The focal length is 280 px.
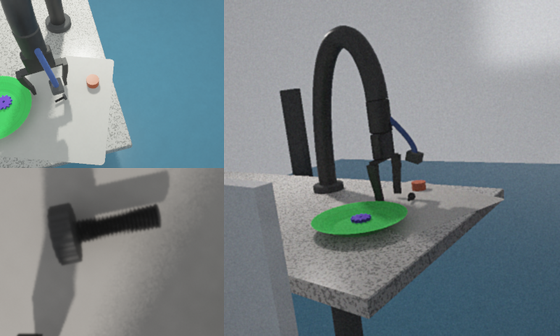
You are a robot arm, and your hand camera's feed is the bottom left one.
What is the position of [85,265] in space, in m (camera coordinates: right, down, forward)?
(-0.010, 0.005, 0.102)

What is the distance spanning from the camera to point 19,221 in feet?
0.32

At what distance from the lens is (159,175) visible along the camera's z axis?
9.4cm

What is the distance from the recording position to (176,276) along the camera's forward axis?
0.341 ft

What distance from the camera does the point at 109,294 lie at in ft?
0.34

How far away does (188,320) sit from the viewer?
109mm

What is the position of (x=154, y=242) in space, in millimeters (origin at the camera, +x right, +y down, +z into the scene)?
(15, -3, 100)

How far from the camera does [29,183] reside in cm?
9.3

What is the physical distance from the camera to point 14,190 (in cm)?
9.3

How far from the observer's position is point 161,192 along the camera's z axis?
0.10 metres

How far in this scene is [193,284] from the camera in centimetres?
10.5
